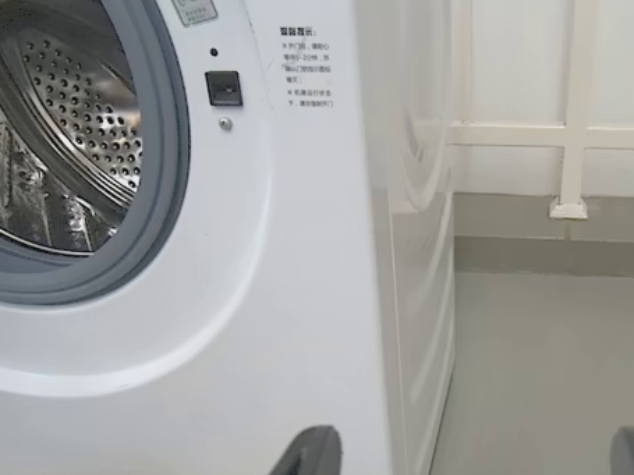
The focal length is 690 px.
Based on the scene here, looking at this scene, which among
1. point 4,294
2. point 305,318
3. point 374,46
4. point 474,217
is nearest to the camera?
point 374,46

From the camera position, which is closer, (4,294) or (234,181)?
(234,181)

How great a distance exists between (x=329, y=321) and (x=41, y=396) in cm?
26.6

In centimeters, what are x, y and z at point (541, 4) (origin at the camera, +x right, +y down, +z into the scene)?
(37.5, -39.0, 116.2)

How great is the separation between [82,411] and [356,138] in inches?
13.28

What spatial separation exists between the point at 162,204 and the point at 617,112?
0.96m

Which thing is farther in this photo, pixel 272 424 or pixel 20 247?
pixel 20 247

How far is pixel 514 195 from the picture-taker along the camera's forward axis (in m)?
1.31

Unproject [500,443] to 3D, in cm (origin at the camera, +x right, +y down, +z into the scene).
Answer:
(21.3, 24.1, 76.4)

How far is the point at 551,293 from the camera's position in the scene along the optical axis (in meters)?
1.10

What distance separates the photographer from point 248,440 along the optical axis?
0.56m

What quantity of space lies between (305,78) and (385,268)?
5.38 inches

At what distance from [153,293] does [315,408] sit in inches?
5.85

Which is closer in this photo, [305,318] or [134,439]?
[305,318]

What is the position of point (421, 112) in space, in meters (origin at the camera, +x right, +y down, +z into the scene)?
(0.092, -0.108, 0.610)

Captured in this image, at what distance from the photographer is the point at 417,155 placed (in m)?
0.59

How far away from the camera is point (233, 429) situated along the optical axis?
55.9 cm

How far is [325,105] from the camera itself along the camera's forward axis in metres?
0.43

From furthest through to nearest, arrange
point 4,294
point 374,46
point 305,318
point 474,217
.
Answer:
point 474,217 → point 4,294 → point 305,318 → point 374,46

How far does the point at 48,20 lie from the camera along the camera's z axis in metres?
0.79

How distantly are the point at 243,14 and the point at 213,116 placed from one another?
0.224ft

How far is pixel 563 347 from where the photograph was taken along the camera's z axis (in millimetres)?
938

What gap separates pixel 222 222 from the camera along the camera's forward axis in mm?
503
